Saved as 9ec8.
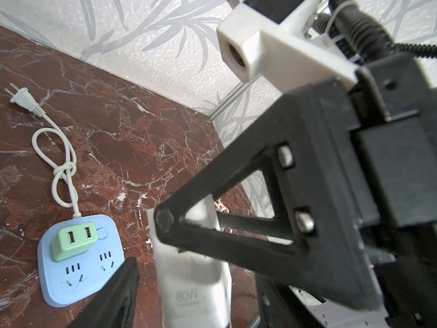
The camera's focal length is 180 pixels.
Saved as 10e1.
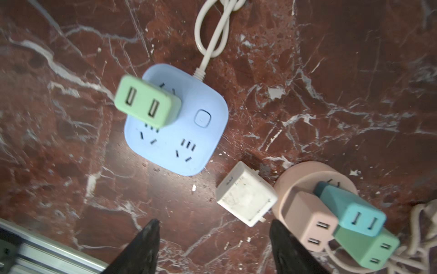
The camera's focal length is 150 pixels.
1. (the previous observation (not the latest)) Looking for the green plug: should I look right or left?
left
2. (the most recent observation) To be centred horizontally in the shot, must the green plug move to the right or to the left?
left
